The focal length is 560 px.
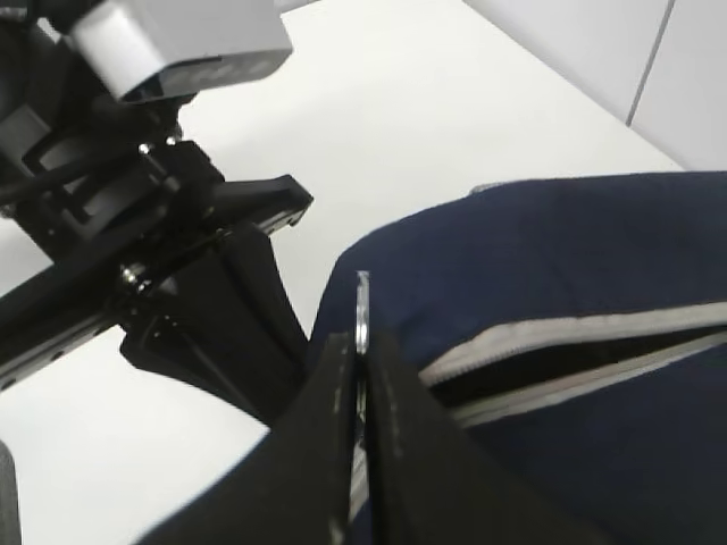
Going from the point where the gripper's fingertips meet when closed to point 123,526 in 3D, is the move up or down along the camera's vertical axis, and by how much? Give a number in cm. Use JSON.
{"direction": "down", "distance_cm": 14.8}

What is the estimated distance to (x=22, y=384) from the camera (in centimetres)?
42.9

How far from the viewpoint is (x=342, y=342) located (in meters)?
0.109

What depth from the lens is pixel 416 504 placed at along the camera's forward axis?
62mm

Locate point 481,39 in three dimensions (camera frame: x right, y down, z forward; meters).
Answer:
(0.140, -0.259, 0.683)

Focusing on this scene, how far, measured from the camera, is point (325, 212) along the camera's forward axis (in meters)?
0.521

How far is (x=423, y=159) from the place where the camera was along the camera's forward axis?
0.555m

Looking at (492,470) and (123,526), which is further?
(123,526)

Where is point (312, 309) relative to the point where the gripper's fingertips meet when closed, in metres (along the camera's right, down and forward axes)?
(-0.042, 0.021, 0.330)

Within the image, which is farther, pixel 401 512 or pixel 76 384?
pixel 76 384

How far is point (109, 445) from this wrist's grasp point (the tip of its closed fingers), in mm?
341

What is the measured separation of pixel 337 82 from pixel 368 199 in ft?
0.656

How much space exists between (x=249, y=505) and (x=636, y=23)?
22.45 inches

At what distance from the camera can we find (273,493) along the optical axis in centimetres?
6.5

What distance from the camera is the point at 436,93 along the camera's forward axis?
623mm

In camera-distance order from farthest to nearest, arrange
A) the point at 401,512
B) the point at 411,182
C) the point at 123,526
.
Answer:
1. the point at 411,182
2. the point at 123,526
3. the point at 401,512

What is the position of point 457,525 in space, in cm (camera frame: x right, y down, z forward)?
(0.9, 2.8, 5.8)

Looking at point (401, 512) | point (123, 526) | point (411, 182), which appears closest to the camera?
point (401, 512)

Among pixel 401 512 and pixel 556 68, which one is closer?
pixel 401 512

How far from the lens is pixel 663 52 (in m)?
0.496

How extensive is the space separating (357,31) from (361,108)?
0.165 m

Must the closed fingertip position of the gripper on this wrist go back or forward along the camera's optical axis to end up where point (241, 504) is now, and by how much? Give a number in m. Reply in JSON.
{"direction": "back", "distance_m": 0.059}

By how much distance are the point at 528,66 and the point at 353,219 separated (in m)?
0.295

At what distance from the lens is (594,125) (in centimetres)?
56.2

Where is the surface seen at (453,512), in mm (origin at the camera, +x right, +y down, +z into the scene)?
(9, 28, 60)

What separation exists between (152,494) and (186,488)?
22 millimetres

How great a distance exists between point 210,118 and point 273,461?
61.2cm
